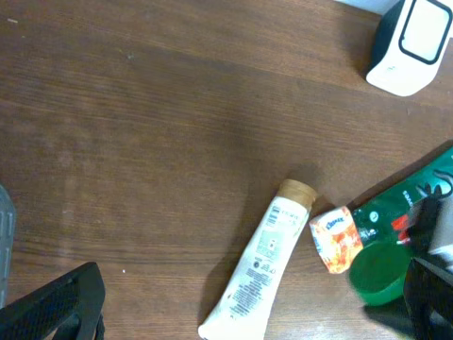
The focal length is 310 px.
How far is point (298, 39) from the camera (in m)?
0.46
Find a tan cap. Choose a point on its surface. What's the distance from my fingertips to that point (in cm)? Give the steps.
Where the fingertips would meet: pixel (252, 279), depth ≈ 9.5 cm
Tan cap: pixel (295, 190), depth ≈ 37.2 cm
Forward = object depth − fingertip depth = 37.2 − 9.5 = 27.7 cm
Right of the fingertips ≈ 5.0 cm
Down from the fingertips ≈ -1.0 cm
Distance = √(forward² + right² + down²) = √(27.7² + 5.0² + (-1.0)²) = 28.2 cm
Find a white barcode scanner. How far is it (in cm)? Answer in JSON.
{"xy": [412, 29], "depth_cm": 43.0}
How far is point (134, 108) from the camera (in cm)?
37.1
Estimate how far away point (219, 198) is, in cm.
38.6
